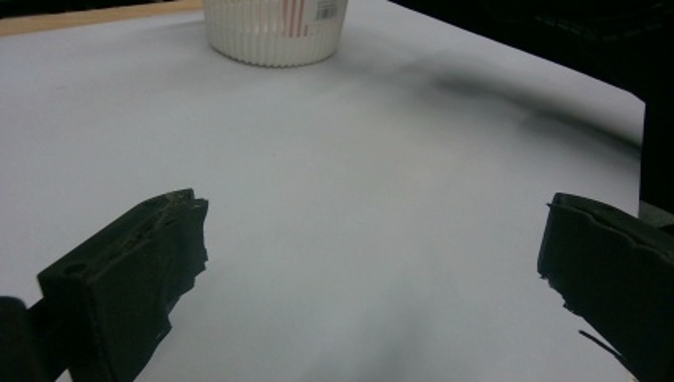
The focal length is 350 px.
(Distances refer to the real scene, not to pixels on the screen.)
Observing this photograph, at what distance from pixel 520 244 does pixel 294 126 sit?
182mm

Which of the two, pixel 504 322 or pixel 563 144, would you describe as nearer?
pixel 504 322

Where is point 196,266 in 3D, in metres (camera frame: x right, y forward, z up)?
(-0.035, 0.085, -0.018)

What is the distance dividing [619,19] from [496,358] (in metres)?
0.334

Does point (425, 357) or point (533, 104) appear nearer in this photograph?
point (425, 357)

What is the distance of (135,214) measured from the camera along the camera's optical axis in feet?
0.240

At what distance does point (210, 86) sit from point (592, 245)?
297 millimetres

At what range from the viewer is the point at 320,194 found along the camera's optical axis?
223mm

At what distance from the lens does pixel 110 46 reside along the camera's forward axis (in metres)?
0.323

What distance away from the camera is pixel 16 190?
185 millimetres

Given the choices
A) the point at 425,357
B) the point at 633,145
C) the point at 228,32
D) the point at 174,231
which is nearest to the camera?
the point at 174,231

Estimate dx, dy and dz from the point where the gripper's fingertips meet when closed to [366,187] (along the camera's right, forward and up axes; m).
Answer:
(0.010, 0.122, 0.010)

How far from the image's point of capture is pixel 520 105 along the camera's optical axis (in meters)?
0.381

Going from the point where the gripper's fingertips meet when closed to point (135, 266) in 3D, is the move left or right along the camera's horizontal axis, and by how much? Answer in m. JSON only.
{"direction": "left", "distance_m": 0.046}

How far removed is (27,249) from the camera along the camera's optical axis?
0.161 m

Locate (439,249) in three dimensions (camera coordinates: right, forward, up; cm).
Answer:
(6.1, 20.6, -3.4)

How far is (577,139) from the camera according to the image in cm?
34.5

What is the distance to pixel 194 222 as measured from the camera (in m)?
0.081

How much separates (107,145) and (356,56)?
0.281m

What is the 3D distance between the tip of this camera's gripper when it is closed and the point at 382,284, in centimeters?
8.0

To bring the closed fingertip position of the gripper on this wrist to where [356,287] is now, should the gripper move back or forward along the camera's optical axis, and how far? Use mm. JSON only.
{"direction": "forward", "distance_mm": 63}

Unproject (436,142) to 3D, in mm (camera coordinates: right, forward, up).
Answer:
(84, 293, 42)

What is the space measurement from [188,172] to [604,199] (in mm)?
315

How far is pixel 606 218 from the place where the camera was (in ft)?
0.241

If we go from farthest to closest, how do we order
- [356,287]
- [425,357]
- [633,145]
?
[633,145] > [356,287] > [425,357]

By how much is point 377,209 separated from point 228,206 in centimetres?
9.2

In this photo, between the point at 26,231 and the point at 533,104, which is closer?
the point at 26,231
